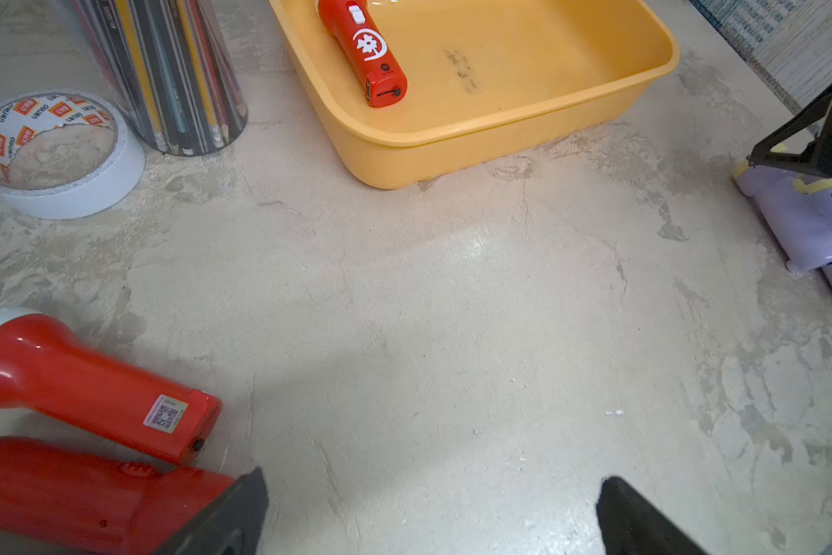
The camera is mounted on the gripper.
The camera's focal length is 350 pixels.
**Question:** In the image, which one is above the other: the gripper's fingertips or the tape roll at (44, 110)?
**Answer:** The tape roll at (44, 110) appears above the gripper's fingertips in the image.

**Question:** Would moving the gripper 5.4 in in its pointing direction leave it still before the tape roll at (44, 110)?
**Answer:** yes

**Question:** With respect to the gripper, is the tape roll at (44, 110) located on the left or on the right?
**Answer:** Hmm, left.

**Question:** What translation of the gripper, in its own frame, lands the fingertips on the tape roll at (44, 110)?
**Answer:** Move the gripper 11.4 in to the left, 3.6 in up and 8.8 in forward.

